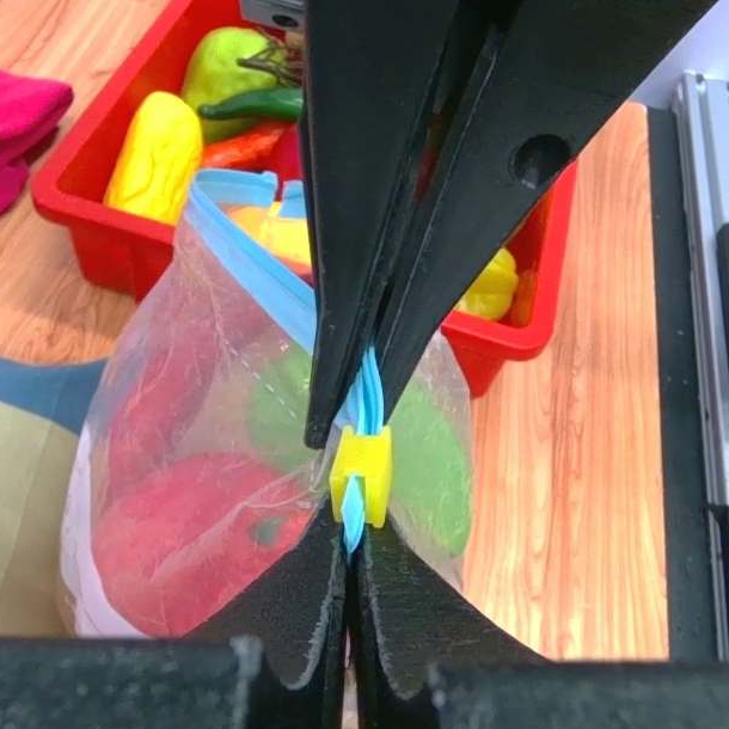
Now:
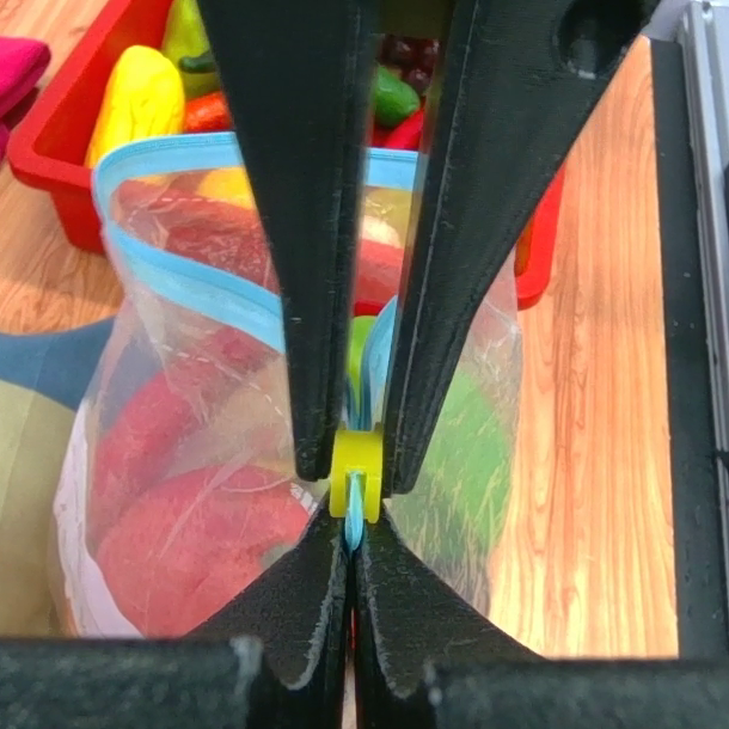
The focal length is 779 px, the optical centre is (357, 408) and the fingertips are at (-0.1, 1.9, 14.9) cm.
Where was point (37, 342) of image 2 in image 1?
[54, 373]
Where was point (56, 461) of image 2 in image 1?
[64, 487]
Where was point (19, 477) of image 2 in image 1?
[33, 504]
